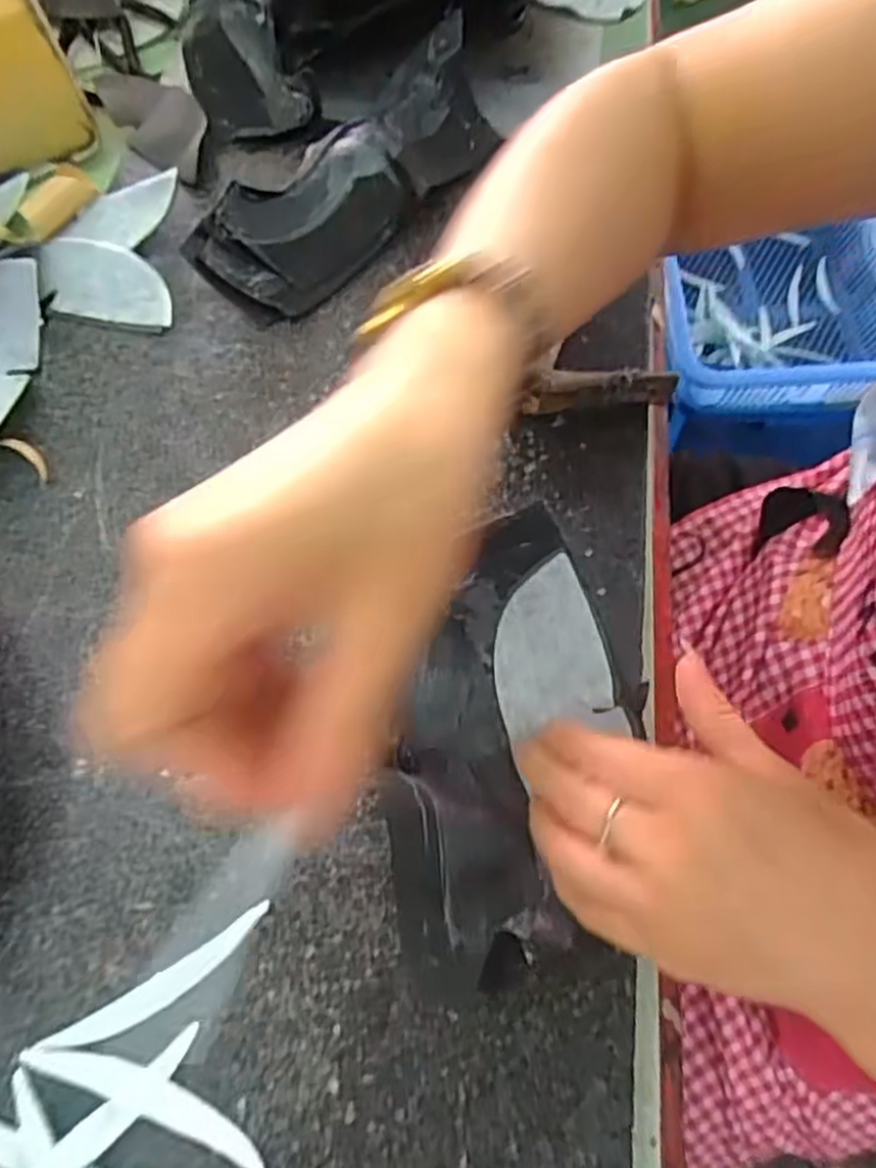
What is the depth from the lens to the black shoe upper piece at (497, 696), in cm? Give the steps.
Opposite edges: (557, 526), (422, 994)
Real span parallel to the image plane ~ 19.4 cm
Span in the image = sqrt((557 - 422)**2 + (994 - 526)**2) = 487 px
Focal length ~ 760 px
Depth = focal length * real span / span in the image = 760 * 19.4 / 487 = 30.3 cm
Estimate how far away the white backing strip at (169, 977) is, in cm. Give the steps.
Opposite edges: (33, 1050), (268, 902)
Real span parallel to the image plane ~ 10.5 cm
Span in the image = sqrt((268 - 33)**2 + (1050 - 902)**2) = 278 px
Depth = focal length * real span / span in the image = 760 * 10.5 / 278 = 28.7 cm
